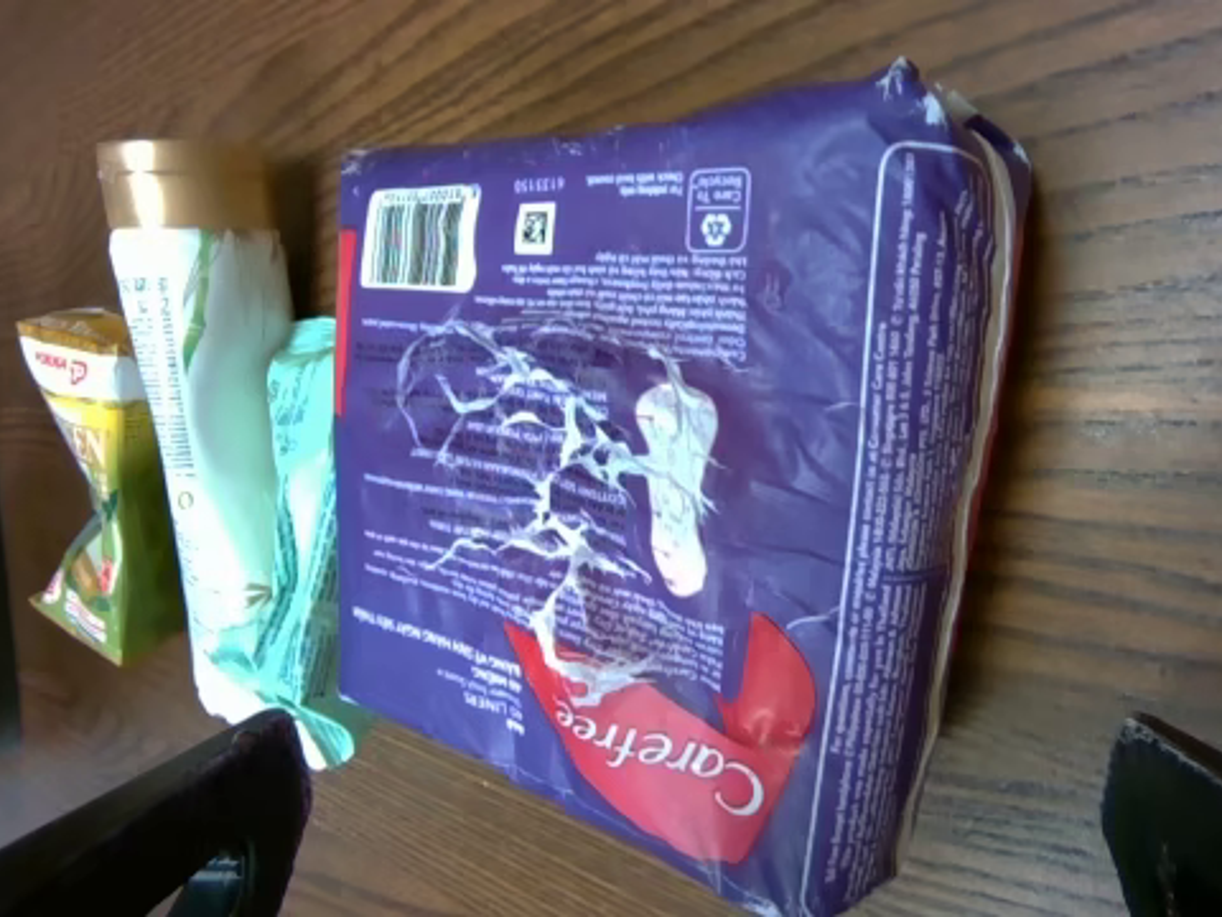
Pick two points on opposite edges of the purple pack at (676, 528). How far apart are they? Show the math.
True size ≈ 11.4 cm
Edge pixels: (670, 862), (685, 121)
Size in pixels = √((685 - 670)² + (862 - 121)²) = 741 px
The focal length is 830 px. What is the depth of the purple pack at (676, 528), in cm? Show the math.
Distance from the camera = focal length · true size / size in pixels = 830 · 11.4 / 741 = 12.8 cm
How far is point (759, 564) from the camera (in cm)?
11.7
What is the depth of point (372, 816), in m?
0.289
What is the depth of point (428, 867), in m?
0.271
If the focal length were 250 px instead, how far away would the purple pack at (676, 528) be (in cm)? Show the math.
Distance from the camera = focal length · true size / size in pixels = 250 · 11.4 / 741 = 3.8 cm
